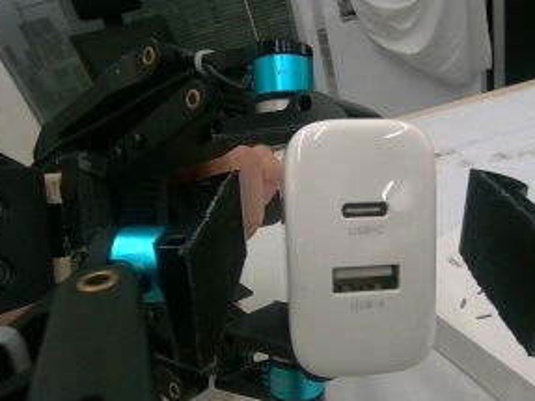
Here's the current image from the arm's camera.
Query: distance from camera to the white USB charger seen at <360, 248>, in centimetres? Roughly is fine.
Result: It's 8 cm away.
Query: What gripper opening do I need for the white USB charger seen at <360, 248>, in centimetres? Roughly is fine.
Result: About 3 cm across.
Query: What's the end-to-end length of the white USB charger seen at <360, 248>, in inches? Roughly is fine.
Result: 2 in.
